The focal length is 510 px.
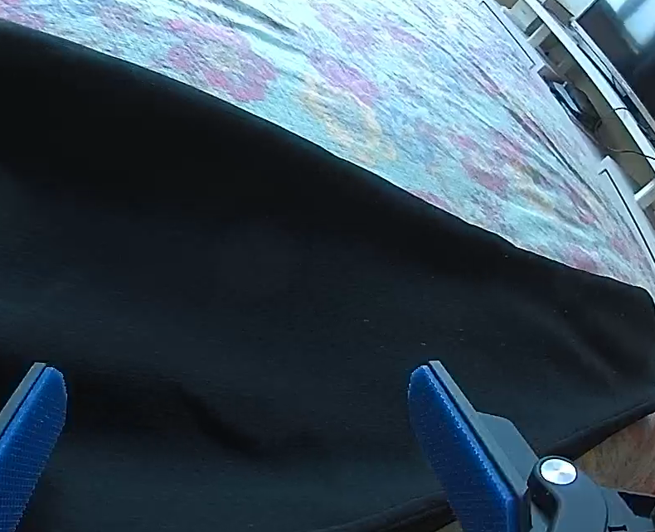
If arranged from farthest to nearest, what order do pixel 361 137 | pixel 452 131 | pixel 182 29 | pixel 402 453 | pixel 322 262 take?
pixel 452 131 → pixel 361 137 → pixel 182 29 → pixel 322 262 → pixel 402 453

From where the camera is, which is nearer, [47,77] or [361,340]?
[47,77]

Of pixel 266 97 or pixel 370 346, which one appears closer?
pixel 370 346

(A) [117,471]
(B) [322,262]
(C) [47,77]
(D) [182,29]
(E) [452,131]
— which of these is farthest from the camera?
(E) [452,131]

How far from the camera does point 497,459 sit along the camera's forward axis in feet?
0.277

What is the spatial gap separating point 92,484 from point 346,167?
16.4 centimetres

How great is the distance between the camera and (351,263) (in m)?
0.217

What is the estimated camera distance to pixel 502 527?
0.238 ft

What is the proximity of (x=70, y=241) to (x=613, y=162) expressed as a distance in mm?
1873

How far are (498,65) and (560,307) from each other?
52.6 centimetres

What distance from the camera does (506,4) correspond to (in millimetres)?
2156

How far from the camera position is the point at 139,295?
0.150 meters

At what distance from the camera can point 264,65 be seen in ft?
0.944

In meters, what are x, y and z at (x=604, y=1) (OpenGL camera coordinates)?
(1.219, 1.050, -1.688)

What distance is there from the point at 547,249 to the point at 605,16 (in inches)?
74.11

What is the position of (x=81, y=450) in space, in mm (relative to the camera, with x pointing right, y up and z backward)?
(-61, -49, -114)

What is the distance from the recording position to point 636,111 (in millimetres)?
1577

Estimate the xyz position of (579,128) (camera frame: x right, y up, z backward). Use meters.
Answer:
(0.961, 0.485, -1.683)

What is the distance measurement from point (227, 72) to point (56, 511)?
232 mm

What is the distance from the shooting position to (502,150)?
48.1 centimetres

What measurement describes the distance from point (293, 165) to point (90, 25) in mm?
128

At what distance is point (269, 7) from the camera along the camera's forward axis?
0.343 meters

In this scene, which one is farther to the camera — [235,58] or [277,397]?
[235,58]
